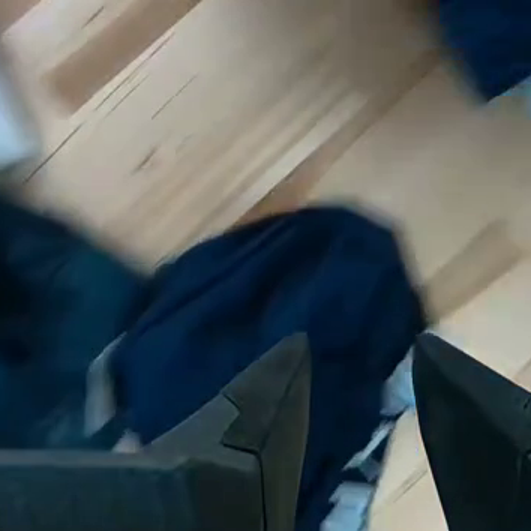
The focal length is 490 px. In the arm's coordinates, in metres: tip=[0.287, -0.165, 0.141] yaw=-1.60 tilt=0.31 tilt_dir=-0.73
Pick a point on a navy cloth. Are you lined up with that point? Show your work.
Navy cloth: pixel (300, 272)
Where the gripper would land: (299, 293)
Error right in the image ~ 0.002 m
Error up in the image ~ 0.008 m
Image right, in the arm's axes = (cos(yaw), sin(yaw)) = (cos(-1.60), sin(-1.60)) = (-0.029, -1.000)
Image up, in the arm's axes = (-sin(yaw), cos(yaw)) = (1.000, -0.029)
Move = error right * image right + error up * image up = 0.002 * (-0.029, -1.000) + 0.008 * (1.000, -0.029) = (0.008, -0.002) m
New position = tip + move = (0.287, -0.165) + (0.008, -0.002) = (0.295, -0.167) m
Distance to move = sqrt(0.008**2 + (-0.002)**2) = 0.008 m
Lined up (within 0.02 m)? 0.008 < 0.02, so yes
